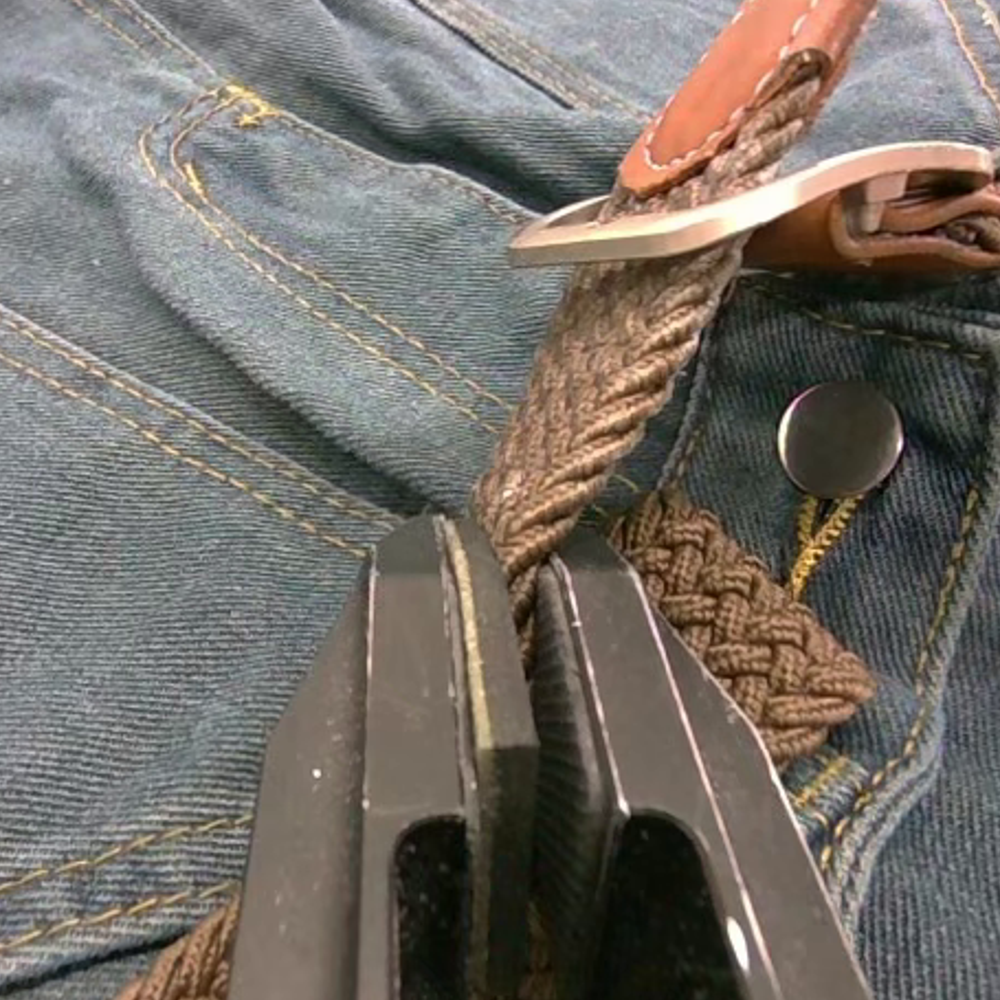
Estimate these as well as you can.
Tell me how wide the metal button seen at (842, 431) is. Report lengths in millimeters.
~14mm
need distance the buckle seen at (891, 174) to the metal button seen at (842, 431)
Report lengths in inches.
~1.3in
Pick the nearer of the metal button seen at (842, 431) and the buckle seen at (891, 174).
the buckle
